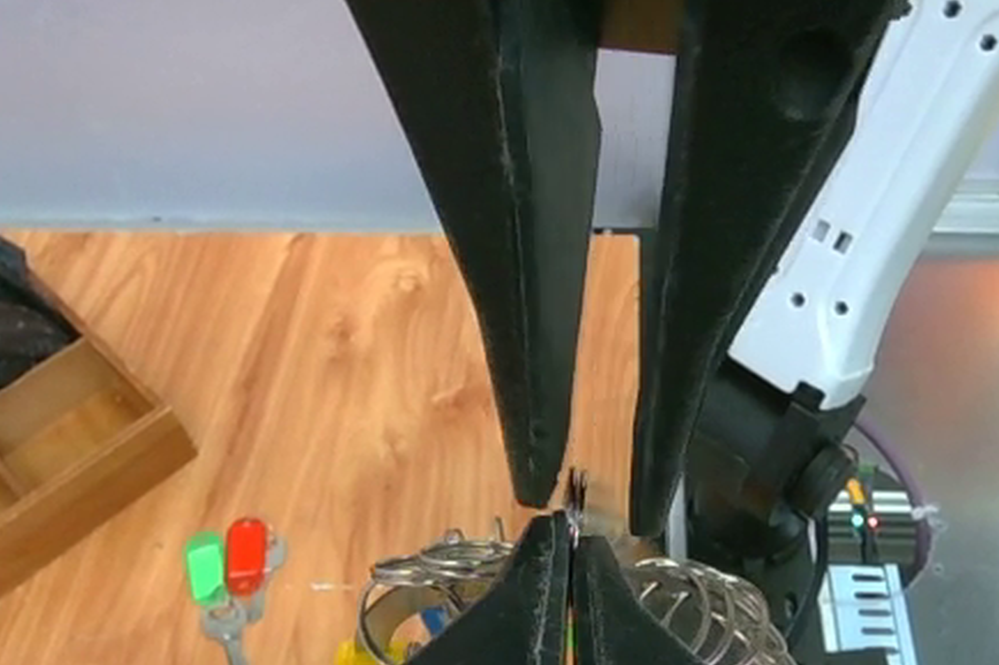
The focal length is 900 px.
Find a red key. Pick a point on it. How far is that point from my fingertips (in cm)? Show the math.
Where the fingertips would meet: pixel (569, 545), depth ≈ 14.9 cm
Red key: pixel (249, 534), depth ≈ 52.0 cm
Forward = object depth - fingertip depth = 52.0 - 14.9 = 37.1 cm
Right of the fingertips ≈ -18.7 cm
Down from the fingertips ≈ 4.0 cm
Distance = sqrt(forward^2 + right^2 + down^2) = sqrt(37.1^2 + (-18.7)^2 + 4.0^2) = 41.7 cm
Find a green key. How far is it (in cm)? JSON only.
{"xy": [203, 551], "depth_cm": 51.5}
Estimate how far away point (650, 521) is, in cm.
14.3
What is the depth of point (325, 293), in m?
0.64
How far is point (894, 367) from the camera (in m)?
0.60
